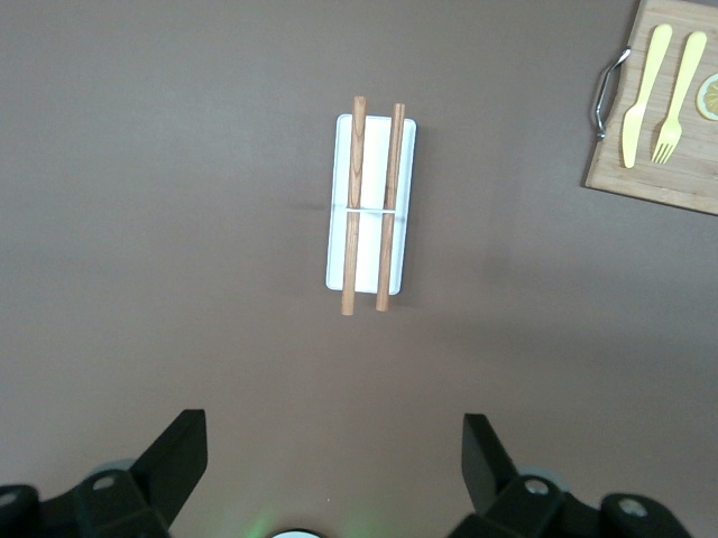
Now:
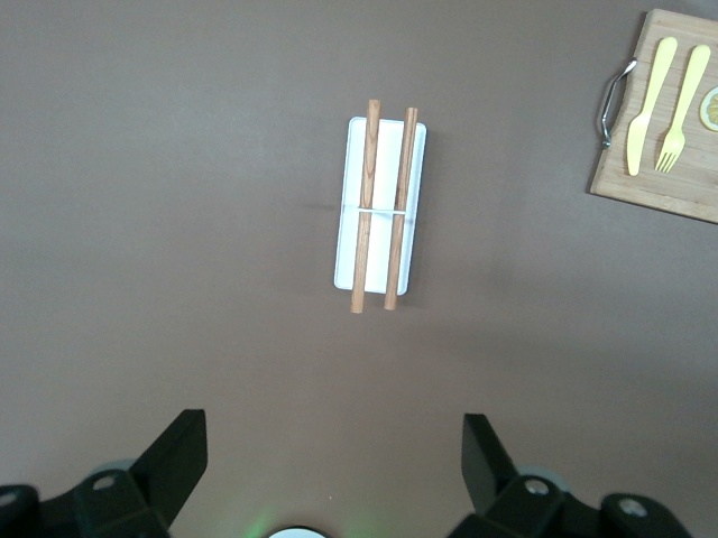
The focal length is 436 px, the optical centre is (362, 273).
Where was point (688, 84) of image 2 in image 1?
[684, 72]
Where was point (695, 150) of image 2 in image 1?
[691, 140]
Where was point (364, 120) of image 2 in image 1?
[350, 117]
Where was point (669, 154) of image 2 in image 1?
[665, 144]
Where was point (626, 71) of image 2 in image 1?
[620, 60]
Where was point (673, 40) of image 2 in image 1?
[668, 27]
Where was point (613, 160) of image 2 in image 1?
[608, 153]
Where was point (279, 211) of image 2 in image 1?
[269, 212]
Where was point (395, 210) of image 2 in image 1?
[384, 209]
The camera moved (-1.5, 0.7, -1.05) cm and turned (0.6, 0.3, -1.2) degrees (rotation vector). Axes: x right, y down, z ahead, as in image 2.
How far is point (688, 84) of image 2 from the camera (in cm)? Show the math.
Match in image 1: (684, 72)
Lens distortion: small
Corrected for the turn = (684, 72) rotated by (-0.6, -0.3, 1.2) degrees = (683, 85)
Parallax in x = 683 − 688 = -5 px, too small to triangulate
Depth by eye ≈ 56.3 cm
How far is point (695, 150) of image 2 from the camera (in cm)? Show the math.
Match in image 1: (691, 140)
Lens distortion: small
Corrected for the turn = (691, 140) rotated by (-0.6, -0.3, 1.2) degrees = (689, 152)
Parallax in x = 689 − 695 = -6 px, too small to triangulate
Depth by eye ≈ 57.6 cm
